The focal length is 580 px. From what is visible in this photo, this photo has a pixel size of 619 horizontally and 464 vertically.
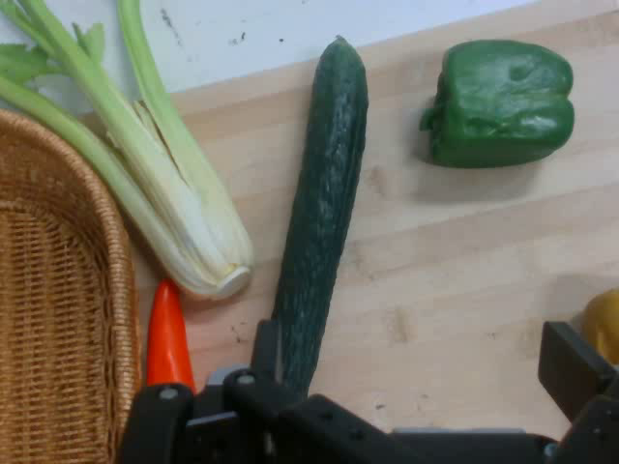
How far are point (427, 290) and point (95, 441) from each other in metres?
0.229

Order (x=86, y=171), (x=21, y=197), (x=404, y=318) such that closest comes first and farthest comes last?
(x=86, y=171), (x=404, y=318), (x=21, y=197)

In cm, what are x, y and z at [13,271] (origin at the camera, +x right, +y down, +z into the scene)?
(-20.5, 2.8, 40.8)

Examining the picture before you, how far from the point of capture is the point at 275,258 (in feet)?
1.282

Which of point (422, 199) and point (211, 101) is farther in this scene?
point (211, 101)

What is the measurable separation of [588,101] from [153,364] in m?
0.328

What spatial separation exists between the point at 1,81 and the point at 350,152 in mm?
270

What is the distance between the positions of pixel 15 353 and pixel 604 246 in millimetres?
386

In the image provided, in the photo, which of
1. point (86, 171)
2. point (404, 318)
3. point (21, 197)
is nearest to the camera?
point (86, 171)

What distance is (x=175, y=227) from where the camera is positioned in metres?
0.362

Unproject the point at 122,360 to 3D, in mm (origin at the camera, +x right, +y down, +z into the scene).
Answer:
(-100, 69, 315)

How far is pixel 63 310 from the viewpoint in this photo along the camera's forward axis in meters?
0.397

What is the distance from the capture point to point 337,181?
0.360 m

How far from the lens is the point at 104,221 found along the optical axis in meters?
0.327

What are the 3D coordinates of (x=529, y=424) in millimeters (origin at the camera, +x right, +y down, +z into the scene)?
(128, 114, 346)

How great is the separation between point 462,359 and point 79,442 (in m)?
0.245

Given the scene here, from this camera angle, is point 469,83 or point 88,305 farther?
point 88,305

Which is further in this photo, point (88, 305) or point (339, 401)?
point (88, 305)

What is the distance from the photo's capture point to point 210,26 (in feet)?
1.497

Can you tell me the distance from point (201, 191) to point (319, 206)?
78 millimetres

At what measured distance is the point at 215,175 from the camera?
0.390m

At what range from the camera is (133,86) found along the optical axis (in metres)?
0.442

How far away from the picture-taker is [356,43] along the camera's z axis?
0.431 m
